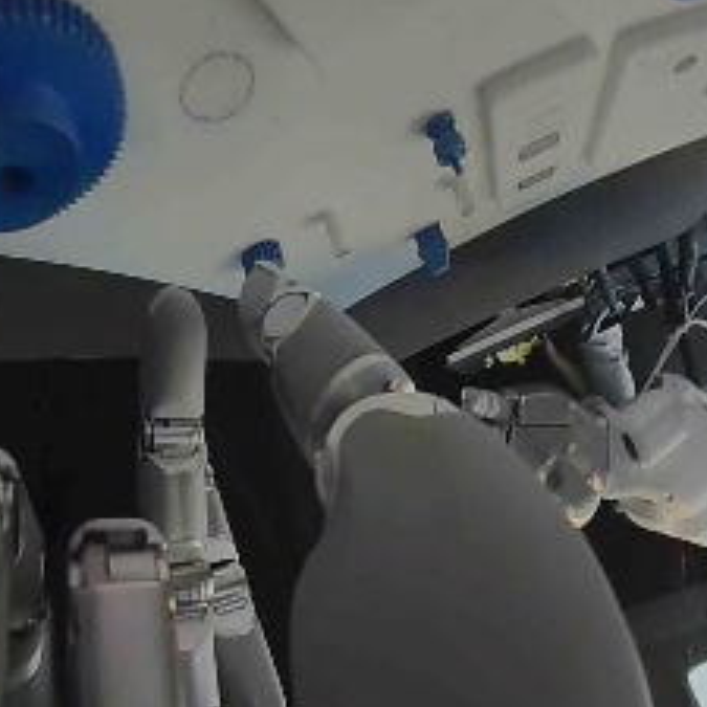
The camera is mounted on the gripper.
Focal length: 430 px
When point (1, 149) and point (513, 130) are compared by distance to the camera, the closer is point (1, 149).
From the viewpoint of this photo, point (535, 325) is 164 centimeters away.
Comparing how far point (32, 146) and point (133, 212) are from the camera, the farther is point (133, 212).
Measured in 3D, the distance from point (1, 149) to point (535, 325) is 176 centimeters.
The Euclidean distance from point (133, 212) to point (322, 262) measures 14 centimeters.
